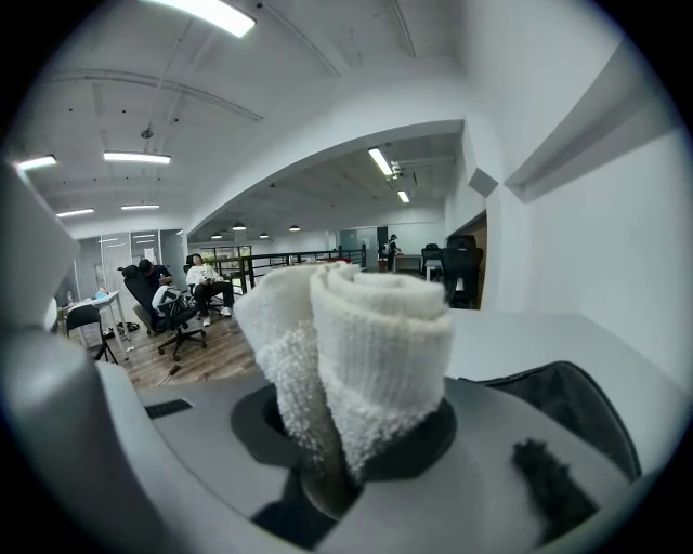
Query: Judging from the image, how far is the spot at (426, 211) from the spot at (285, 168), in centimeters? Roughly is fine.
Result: 479 centimeters.
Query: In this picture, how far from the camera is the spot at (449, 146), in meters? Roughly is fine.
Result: 2.37 meters.
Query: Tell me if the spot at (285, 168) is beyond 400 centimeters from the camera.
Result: Nope.
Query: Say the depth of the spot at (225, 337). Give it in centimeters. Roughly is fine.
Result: 180 centimeters.
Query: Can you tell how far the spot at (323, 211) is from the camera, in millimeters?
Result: 5328 millimeters.
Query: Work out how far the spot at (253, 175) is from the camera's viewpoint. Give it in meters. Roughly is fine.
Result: 2.12 meters.
